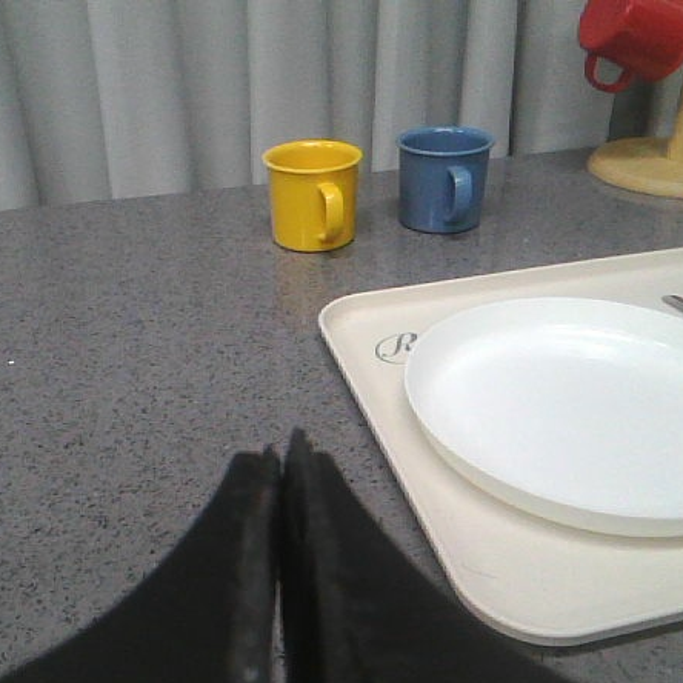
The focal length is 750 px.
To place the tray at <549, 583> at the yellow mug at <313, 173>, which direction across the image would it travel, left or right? Left.
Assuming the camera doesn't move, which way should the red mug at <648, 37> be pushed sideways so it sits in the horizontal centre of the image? Left.
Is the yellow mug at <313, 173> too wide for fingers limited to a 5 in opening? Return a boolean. False
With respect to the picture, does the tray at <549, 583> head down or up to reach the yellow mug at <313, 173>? Up.
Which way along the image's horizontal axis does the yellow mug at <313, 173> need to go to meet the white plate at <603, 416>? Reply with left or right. Right.
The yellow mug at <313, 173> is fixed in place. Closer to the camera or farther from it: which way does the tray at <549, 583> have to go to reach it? Farther.
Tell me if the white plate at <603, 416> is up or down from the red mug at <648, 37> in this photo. Down.
